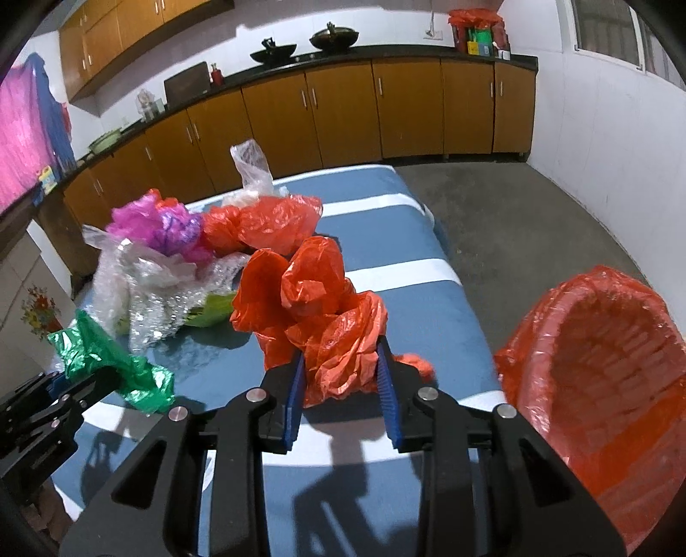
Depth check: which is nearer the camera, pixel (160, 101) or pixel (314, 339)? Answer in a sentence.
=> Pixel (160, 101) and pixel (314, 339) differ in depth, and the closer of them is pixel (314, 339).
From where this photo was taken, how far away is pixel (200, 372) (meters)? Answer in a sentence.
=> Along the camera's viewing axis, pixel (200, 372) is 0.183 meters out.
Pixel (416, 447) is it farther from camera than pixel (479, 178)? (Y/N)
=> N.
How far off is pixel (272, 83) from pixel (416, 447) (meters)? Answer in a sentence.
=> Pixel (416, 447) and pixel (272, 83) sit about 1.653 meters from each other.
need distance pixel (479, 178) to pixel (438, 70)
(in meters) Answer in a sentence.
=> The distance separating pixel (479, 178) and pixel (438, 70) is roughly 0.719 meters.
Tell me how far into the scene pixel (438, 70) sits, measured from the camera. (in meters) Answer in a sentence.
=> The camera is separated from pixel (438, 70) by 1.116 meters.
